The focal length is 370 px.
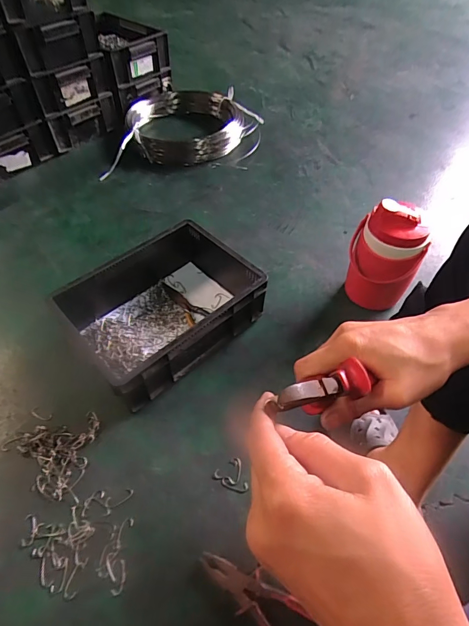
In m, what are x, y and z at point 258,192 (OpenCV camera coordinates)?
(0.068, -0.345, 1.062)

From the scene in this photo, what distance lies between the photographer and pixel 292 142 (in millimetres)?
1235

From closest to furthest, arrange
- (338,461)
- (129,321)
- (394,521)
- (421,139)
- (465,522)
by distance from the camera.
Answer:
1. (394,521)
2. (338,461)
3. (465,522)
4. (129,321)
5. (421,139)

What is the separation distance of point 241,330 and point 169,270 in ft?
0.78

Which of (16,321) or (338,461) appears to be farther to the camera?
(16,321)

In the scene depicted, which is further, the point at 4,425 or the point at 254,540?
the point at 4,425

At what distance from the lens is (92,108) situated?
1.17 metres

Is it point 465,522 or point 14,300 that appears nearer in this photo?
point 465,522

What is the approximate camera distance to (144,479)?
57.9cm

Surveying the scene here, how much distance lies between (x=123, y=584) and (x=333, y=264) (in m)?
0.71

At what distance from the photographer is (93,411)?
2.131ft

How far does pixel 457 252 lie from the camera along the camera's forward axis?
42.5 cm

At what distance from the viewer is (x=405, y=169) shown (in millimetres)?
1184

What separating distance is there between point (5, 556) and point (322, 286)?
727 millimetres

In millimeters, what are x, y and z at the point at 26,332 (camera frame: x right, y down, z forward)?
(-426, 39, 762)

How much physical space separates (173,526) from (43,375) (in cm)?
37.3

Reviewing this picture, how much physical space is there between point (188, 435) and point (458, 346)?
472mm

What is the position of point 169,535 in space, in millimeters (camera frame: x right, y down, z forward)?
(-93, 319, 534)

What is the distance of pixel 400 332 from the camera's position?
0.27 meters

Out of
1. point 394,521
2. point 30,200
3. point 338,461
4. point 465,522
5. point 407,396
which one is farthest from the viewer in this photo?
point 30,200

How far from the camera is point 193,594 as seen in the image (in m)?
0.49

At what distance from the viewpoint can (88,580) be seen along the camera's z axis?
1.638ft

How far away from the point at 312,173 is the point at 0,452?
40.44 inches
